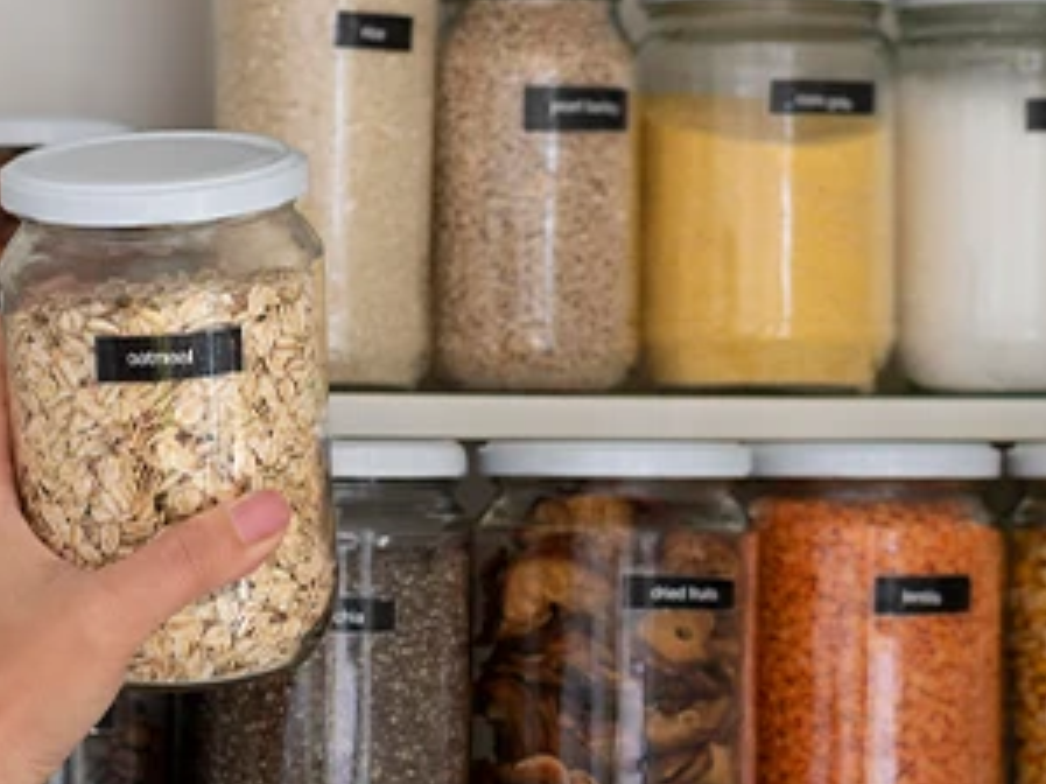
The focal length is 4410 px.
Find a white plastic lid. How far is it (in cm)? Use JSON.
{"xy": [152, 180], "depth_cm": 121.5}
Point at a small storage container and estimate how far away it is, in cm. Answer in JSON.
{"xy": [176, 372], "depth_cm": 119.2}
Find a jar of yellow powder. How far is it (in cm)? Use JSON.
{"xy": [767, 180], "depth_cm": 147.5}
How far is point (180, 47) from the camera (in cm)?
154.7
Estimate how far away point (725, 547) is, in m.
1.40
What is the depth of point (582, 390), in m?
1.47
